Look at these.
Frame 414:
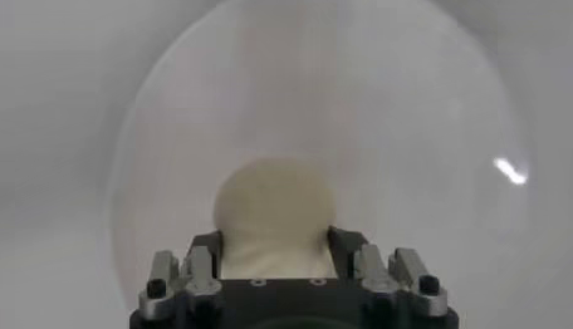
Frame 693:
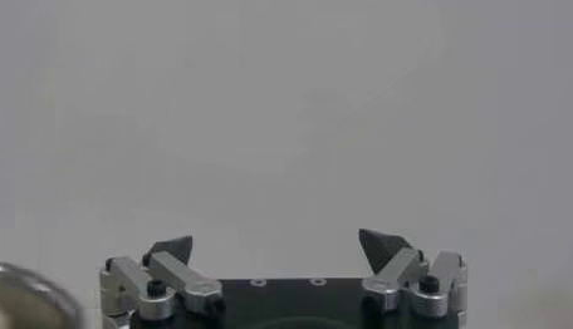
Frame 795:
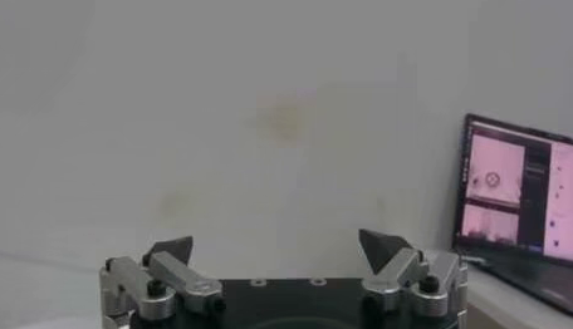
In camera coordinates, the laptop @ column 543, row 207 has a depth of 828mm.
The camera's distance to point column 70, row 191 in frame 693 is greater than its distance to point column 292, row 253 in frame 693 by 104mm.
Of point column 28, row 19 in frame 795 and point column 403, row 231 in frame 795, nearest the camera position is point column 28, row 19 in frame 795.
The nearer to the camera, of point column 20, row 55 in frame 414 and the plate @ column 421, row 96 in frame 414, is point column 20, row 55 in frame 414.
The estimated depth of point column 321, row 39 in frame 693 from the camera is 598mm.
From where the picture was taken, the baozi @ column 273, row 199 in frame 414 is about 243mm away.
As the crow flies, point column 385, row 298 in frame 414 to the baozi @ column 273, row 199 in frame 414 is 102mm.
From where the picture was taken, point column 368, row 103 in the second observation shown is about 565mm away.
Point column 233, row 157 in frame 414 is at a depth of 282mm.
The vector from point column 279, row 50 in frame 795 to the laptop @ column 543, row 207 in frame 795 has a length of 589mm.
